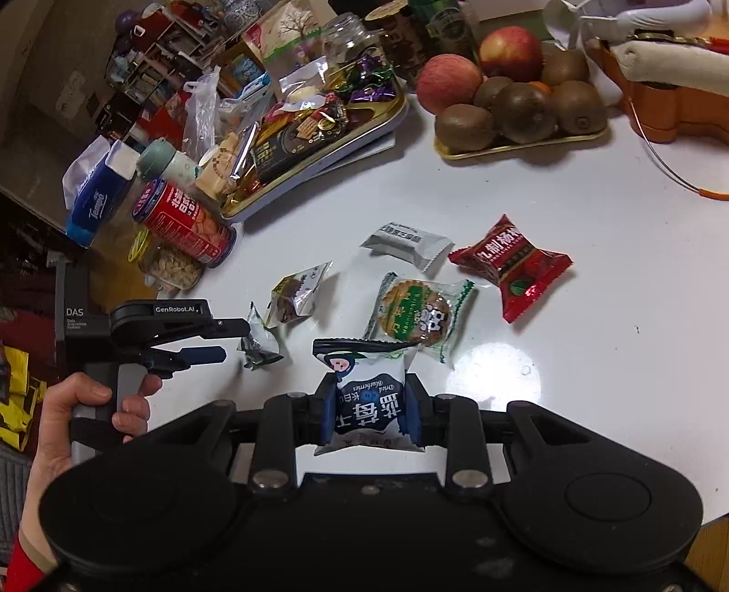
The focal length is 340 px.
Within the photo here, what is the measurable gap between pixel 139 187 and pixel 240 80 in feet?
6.722

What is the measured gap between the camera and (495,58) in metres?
0.277

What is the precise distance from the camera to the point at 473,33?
312mm

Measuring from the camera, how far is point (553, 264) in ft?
0.709

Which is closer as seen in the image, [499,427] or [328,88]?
[499,427]

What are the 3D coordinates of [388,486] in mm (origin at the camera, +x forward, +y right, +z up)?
(57, 3, -34)

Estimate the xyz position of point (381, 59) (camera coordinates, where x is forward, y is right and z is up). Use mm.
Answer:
(385, 13, 337)

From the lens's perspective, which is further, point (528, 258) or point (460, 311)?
point (460, 311)

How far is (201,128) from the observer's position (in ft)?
1.794

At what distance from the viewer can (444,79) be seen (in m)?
0.289

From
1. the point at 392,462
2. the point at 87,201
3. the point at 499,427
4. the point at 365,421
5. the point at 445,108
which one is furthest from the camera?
the point at 87,201

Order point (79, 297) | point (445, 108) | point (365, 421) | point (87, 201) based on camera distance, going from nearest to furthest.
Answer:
point (365, 421)
point (79, 297)
point (445, 108)
point (87, 201)

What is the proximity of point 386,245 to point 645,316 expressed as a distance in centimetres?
23.0

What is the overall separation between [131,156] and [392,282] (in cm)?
50.0

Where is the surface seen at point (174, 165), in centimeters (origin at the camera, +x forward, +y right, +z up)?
(41.7, -29.7, 20.5)

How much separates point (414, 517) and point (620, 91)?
0.383m

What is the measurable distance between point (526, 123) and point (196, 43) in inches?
120.73

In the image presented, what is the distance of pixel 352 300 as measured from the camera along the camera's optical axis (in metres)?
0.325

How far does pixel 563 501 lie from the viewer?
0.047 meters

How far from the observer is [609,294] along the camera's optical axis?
205 millimetres

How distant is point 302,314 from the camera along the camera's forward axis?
1.022ft

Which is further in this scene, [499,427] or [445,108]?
[445,108]

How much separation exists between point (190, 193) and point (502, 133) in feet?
1.425
